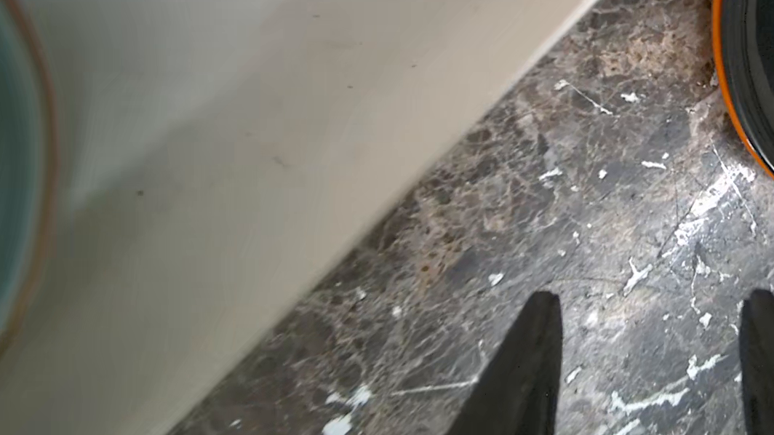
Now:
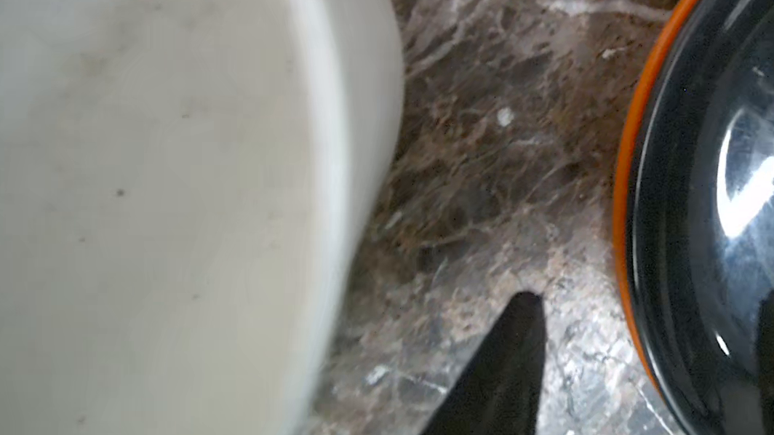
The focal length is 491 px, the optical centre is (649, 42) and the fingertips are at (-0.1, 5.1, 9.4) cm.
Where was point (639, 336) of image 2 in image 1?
[729, 82]
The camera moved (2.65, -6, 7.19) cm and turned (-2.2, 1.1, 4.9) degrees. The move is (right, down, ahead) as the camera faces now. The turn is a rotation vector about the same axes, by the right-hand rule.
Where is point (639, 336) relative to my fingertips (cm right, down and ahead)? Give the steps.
In image 1: (729, 82)
Lens distortion: small
With the camera's turn undone = (729, 82) rotated by (2.2, -1.1, -4.9) degrees = (722, 56)
Shift in y = 56 - 336 = -280 px
Pixels from centre = 56 - 42 = 14 px
Depth = (focal length * move down - pixels from centre * move ahead) / shift = (491 * (-6) - 14 * 7.19) / (-280) = (-2946 - 100.66) / (-280) = -3046.66 / (-280) = 10.9 cm
Right of the camera: about -0.2 cm
Down from the camera: about 6.1 cm
Offset = (right, down, depth) - fingertips = (-0.2, 6.1, 10.9) - (-0.1, 5.1, 9.4) = (-0.1, 1.0, 1.5) cm
Between the fingers? maybe
